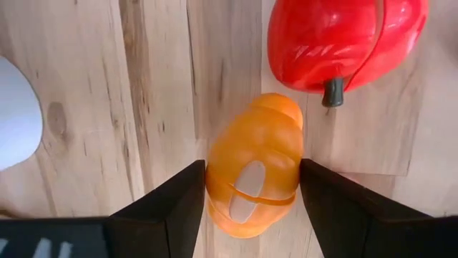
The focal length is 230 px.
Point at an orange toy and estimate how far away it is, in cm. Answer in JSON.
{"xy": [252, 178], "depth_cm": 8.8}
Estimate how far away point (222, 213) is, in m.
0.098
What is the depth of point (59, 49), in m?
0.158
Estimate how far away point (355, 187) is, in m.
0.075
